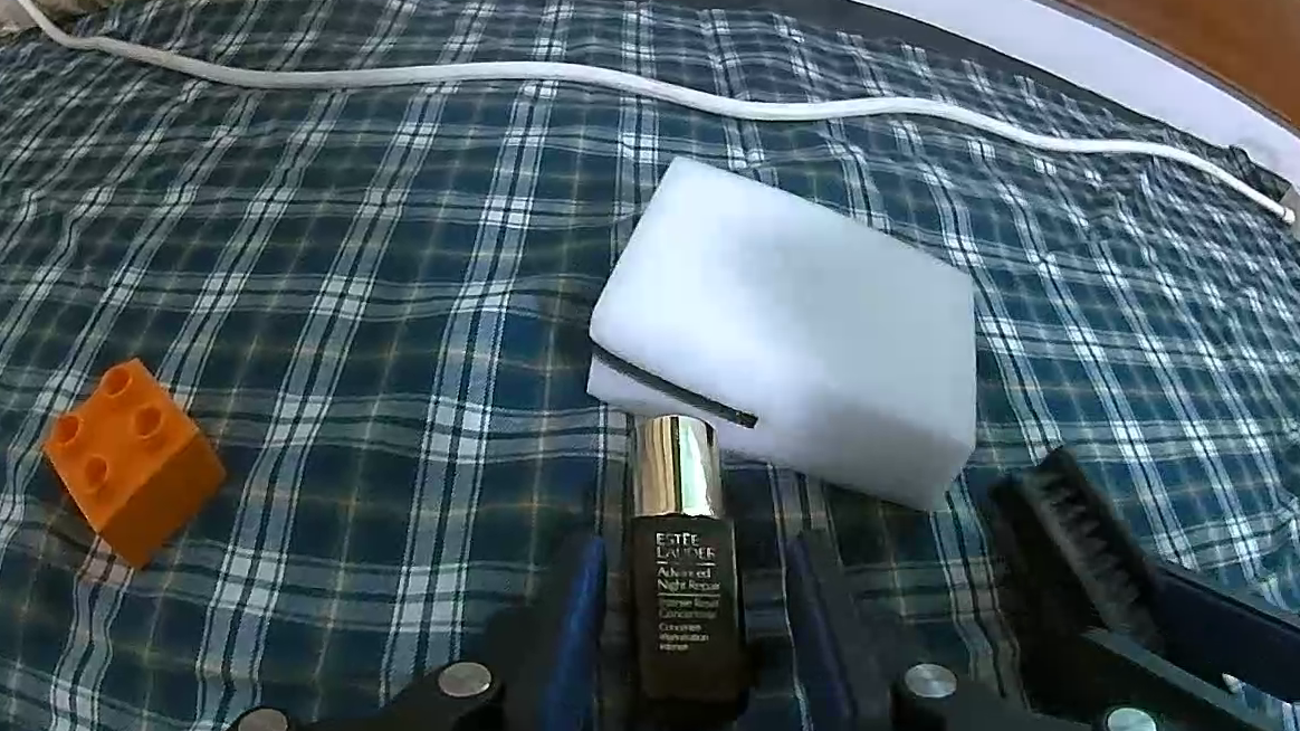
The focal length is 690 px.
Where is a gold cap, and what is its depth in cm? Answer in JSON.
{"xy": [678, 470], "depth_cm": 12.7}
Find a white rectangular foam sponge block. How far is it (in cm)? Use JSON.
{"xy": [803, 342], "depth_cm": 13.2}
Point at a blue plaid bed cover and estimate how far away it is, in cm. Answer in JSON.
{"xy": [345, 253], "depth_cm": 17.0}
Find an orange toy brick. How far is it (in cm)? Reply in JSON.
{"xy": [133, 459], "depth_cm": 10.1}
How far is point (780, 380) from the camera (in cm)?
13.1
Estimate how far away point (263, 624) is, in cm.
10.5
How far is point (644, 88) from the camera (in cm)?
24.1
